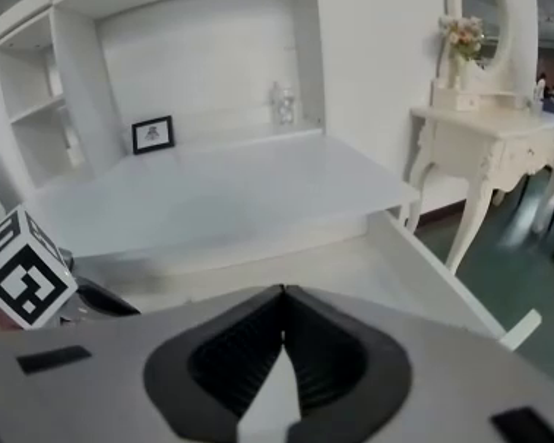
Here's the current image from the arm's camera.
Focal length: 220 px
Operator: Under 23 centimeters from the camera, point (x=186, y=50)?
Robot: No.
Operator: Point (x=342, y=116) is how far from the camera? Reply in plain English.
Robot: I'd estimate 79.3 centimeters.
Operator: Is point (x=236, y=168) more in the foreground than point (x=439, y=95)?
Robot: Yes.
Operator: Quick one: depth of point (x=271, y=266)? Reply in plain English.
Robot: The depth is 40.3 centimeters.
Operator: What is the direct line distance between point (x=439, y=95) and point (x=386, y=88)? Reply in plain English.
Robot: About 28.6 centimeters, straight-line.
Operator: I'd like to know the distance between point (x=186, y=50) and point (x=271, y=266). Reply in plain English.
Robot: That's roughly 71.7 centimeters.
